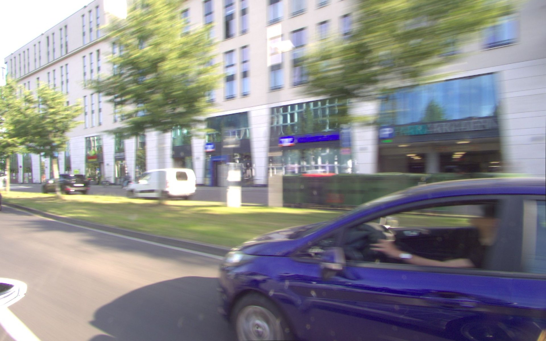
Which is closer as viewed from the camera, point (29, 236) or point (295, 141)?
point (29, 236)

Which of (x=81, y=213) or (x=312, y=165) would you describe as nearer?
(x=81, y=213)

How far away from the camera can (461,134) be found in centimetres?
1766

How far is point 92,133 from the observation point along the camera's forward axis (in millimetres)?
41077

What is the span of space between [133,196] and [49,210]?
16.0ft

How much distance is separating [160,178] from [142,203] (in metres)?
2.41

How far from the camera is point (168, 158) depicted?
32.2 m

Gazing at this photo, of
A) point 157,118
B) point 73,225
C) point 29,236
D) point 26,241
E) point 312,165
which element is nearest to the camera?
point 26,241

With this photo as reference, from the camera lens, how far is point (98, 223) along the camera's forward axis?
8620 millimetres

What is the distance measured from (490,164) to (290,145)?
22.8m

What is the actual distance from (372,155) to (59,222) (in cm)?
1841

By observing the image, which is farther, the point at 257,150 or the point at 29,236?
the point at 257,150

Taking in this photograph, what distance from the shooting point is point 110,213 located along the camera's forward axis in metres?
10.9

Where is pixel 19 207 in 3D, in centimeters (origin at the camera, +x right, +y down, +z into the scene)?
(-1326, 160, 1458)

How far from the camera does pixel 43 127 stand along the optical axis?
1599 centimetres

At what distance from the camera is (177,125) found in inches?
442

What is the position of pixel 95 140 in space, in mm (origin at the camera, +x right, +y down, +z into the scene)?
(-28391, -5418, 44467)

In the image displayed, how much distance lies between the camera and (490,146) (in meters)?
21.0

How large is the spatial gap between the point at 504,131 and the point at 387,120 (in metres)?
13.9

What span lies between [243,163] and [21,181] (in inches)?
1744

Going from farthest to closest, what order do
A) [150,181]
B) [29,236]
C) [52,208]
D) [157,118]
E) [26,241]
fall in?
[150,181], [52,208], [157,118], [29,236], [26,241]

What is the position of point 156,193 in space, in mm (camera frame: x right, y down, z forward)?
(-6471, 959, 15440)

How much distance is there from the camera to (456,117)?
1783cm
